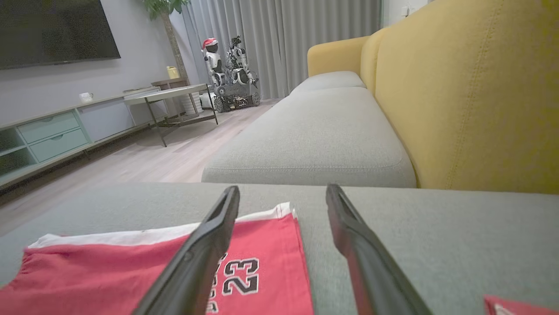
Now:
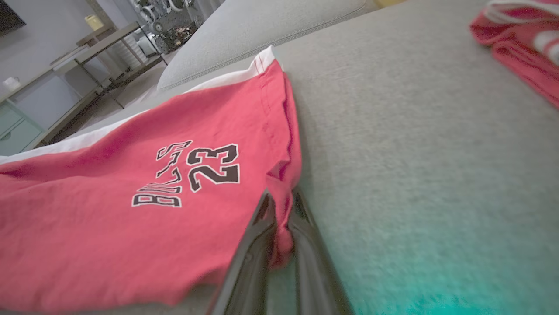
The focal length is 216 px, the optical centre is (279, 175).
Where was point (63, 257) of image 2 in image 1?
out of view
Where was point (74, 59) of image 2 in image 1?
[144, 97]
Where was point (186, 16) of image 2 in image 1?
[246, 89]
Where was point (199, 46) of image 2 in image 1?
[253, 145]
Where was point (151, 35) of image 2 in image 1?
[213, 94]
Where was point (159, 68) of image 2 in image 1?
[209, 122]
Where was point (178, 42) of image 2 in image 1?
[233, 106]
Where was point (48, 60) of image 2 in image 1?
[123, 88]
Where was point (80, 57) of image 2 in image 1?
[150, 97]
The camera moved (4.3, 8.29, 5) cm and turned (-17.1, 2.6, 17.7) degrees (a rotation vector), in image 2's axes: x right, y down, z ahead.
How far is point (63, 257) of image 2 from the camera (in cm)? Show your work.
In image 1: out of view, so can't triangulate
Depth ≈ 10.8 cm
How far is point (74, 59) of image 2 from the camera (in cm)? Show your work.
In image 1: (144, 97)
Lens distortion: too large to triangulate
Depth ≈ 151.6 cm
